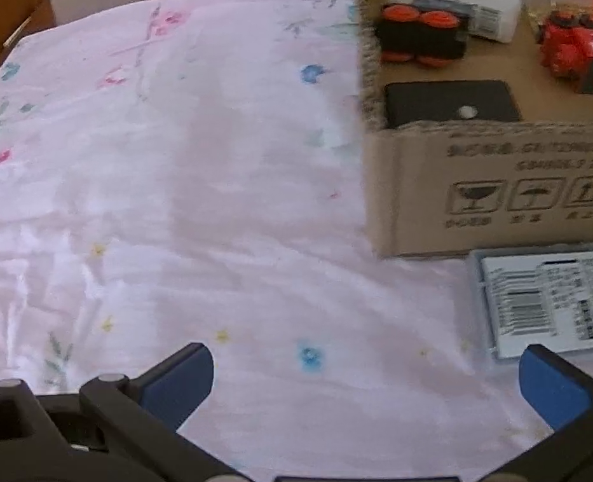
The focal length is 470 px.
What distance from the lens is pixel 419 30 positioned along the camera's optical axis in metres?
0.225

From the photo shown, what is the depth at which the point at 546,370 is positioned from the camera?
108 mm

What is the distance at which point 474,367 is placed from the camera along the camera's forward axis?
0.560 ft

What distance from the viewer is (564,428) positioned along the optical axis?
68 millimetres

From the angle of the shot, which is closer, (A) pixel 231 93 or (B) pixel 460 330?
(B) pixel 460 330

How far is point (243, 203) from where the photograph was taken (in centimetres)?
22.8

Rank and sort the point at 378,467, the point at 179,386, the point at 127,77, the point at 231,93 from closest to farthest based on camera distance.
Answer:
the point at 179,386 < the point at 378,467 < the point at 231,93 < the point at 127,77

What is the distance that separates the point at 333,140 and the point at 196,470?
20.3 centimetres

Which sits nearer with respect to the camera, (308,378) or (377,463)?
(377,463)

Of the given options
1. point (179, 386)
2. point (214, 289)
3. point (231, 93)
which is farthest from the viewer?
point (231, 93)

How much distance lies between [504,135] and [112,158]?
0.696 feet

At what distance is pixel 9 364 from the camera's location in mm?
192

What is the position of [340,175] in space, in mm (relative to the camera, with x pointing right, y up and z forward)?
(21, 32, 231)

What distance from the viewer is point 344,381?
17.6 cm

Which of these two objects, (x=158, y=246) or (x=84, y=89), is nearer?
(x=158, y=246)

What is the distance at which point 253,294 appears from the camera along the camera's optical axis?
0.660 ft

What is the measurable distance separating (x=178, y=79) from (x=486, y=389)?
0.839 feet

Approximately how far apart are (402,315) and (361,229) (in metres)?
0.045

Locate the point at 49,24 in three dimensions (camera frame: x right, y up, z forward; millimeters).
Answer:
(-262, 216, 402)

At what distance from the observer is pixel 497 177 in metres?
0.153

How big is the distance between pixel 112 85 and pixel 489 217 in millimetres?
262

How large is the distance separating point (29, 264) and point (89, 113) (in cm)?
11.5

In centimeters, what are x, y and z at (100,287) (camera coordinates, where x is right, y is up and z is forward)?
(-9.3, -2.2, 21.0)
